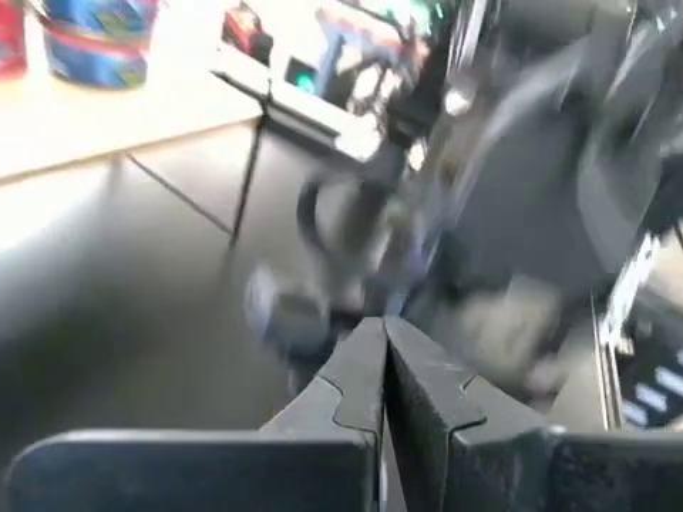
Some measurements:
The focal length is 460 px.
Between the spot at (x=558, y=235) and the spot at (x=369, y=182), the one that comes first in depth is the spot at (x=558, y=235).
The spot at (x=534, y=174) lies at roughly 14.9 cm from the camera.
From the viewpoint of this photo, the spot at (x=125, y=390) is 33.8 cm away.
